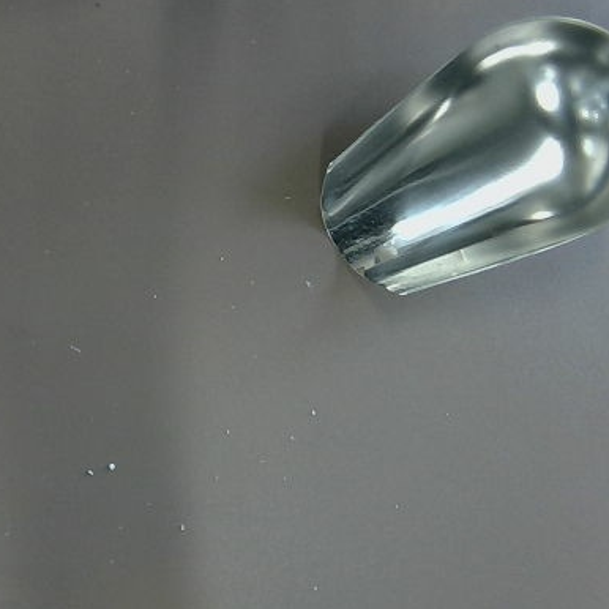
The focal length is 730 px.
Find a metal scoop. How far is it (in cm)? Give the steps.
Location: (493, 155)
Endpoints: (501, 29), (575, 239)
Size in the image = √((575 − 501)² + (239 − 29)²) = 223 px
Physical size ≈ 9.8 cm
Depth = focal length × physical size ÷ size in the image = 730 × 9.8 ÷ 223 = 32.1 cm
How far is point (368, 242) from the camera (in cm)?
34.3
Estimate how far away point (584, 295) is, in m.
0.352
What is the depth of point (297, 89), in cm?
35.3
